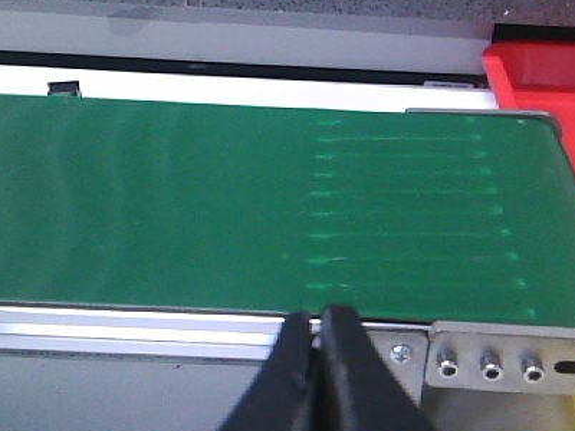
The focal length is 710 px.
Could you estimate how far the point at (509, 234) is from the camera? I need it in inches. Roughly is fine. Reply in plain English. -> Roughly 11 inches from the viewpoint.
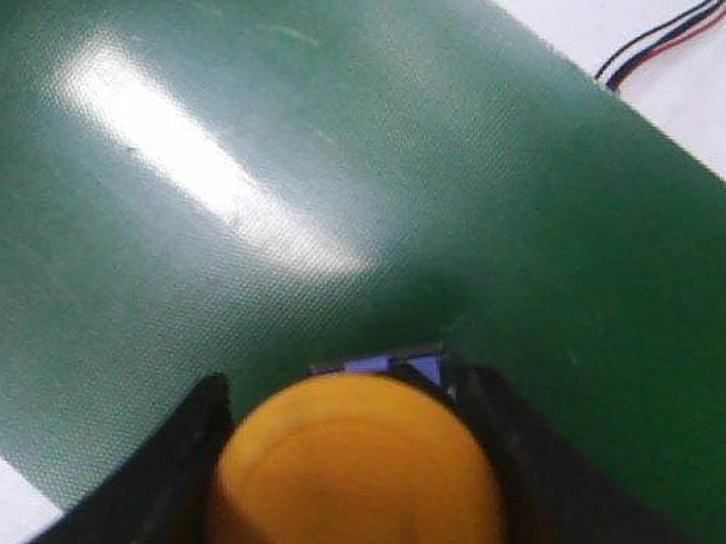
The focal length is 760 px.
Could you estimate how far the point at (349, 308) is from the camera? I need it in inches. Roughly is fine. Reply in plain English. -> Roughly 7 inches from the viewpoint.
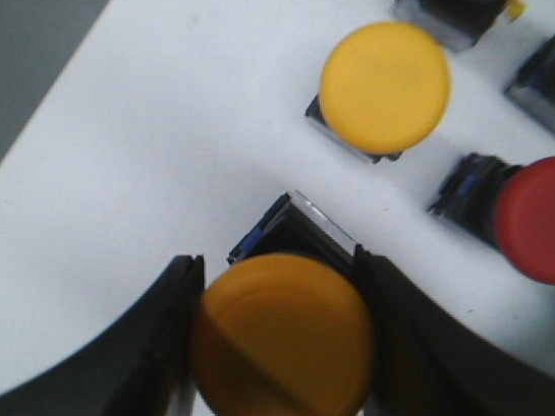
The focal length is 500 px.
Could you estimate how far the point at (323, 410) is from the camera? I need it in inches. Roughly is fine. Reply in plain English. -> Roughly 4 inches from the viewpoint.
